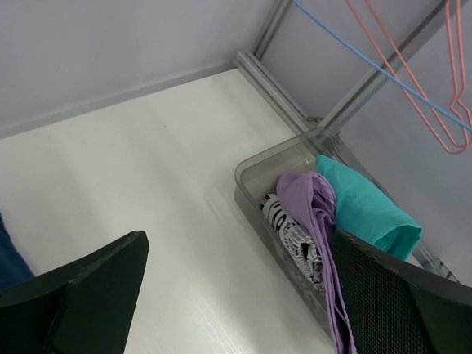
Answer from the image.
<question>What advance is still needed to bring the fingertips level with the teal garment at x=367, y=214 in cm? Format: JSON</question>
<answer>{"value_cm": 19.0}</answer>
<question>Need the left-right offset of the teal garment at x=367, y=214 wrt the fingertips. Use cm. Format: JSON Positive means right.</question>
<answer>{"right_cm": 18.4}</answer>
